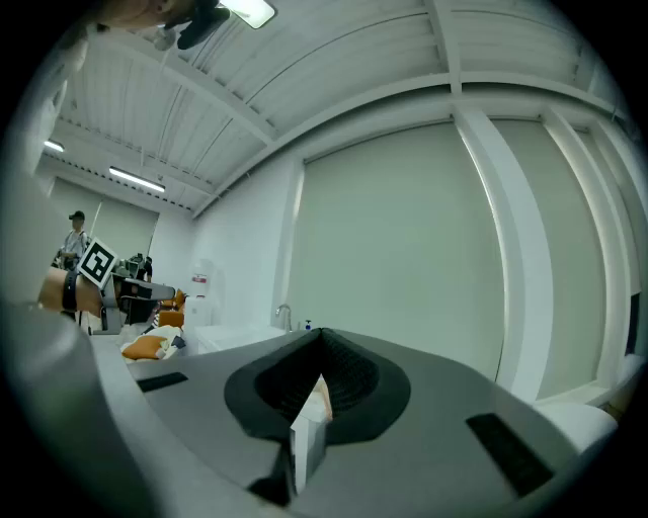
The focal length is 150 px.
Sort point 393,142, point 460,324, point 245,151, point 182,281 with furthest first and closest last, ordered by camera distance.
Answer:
point 182,281 > point 245,151 > point 393,142 > point 460,324

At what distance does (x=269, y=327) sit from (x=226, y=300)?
88.7cm

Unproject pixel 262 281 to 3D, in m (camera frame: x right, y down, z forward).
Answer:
(-0.553, 0.233, 1.315)

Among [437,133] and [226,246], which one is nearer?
[437,133]

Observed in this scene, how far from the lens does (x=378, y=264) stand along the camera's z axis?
985 mm

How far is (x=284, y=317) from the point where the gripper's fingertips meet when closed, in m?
1.310

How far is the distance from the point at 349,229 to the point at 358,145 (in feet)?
2.997

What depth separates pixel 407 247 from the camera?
907 mm

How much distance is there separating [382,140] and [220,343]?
2.045m

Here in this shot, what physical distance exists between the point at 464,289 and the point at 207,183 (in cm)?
393.0

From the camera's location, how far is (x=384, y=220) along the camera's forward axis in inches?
40.44

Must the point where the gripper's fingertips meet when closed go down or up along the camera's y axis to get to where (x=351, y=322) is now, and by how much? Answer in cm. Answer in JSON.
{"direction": "down", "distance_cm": 39.8}

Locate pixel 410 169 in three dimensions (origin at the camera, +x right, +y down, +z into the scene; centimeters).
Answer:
(66.2, -66.4, 99.0)

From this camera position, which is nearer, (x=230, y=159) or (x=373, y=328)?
(x=373, y=328)

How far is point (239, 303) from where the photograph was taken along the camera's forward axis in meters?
1.461

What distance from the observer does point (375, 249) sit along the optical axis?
1018mm

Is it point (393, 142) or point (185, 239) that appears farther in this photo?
point (185, 239)

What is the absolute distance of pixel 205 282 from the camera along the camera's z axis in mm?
1731

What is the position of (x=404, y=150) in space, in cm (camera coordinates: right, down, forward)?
(67.2, -88.5, 104.3)

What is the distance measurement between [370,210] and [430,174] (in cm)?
53.7

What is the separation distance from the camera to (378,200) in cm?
108.1

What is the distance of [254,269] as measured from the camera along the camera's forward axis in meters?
1.421

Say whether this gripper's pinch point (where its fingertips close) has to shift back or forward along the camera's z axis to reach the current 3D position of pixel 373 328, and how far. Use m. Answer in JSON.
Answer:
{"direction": "forward", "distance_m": 0.796}

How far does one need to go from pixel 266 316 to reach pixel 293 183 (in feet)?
4.272

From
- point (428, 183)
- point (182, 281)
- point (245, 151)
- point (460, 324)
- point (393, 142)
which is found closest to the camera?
point (460, 324)

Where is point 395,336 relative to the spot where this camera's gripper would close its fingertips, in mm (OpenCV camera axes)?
(441, 438, 714)

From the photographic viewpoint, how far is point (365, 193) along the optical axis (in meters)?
1.153
